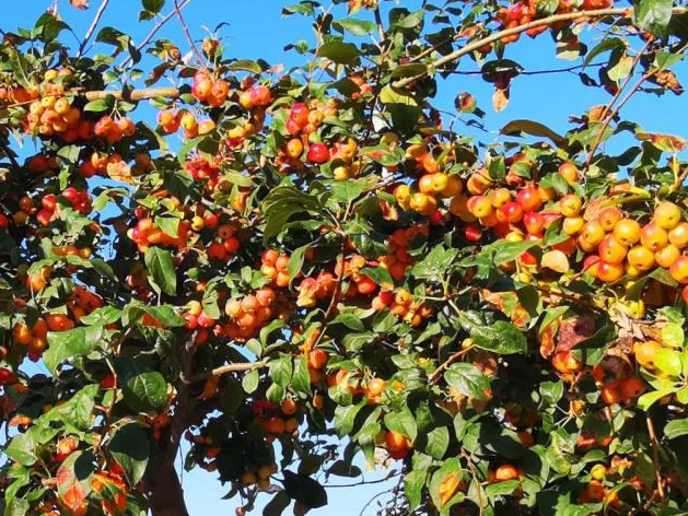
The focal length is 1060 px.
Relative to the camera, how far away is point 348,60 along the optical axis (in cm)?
269

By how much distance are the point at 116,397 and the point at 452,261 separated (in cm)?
80

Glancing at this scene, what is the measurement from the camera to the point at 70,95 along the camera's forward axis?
2823mm

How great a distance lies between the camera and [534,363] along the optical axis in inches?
103

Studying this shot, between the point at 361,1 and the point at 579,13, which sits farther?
the point at 361,1

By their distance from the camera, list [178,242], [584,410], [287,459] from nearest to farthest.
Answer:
[584,410] < [178,242] < [287,459]

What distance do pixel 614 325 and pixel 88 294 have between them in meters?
1.26

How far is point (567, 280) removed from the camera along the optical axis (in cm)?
214

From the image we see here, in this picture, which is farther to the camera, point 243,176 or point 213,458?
point 213,458

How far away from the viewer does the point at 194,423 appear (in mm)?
3402

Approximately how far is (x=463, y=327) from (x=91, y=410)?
81 cm

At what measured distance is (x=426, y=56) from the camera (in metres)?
2.84

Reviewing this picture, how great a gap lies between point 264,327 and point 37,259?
67cm

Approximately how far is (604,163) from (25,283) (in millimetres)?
1484

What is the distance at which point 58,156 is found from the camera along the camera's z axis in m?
2.95

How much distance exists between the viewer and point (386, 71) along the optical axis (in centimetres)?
276

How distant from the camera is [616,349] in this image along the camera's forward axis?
6.74 feet

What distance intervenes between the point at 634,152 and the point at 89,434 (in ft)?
5.01

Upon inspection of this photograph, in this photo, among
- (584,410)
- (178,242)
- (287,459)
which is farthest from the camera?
(287,459)

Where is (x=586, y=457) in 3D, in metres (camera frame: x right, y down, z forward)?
(0.48, 0.41, 2.23)

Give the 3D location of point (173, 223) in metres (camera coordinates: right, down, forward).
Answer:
(-0.43, -0.09, 2.66)

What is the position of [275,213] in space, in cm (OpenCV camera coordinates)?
(-17, -10, 253)

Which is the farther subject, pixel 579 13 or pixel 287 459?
pixel 287 459
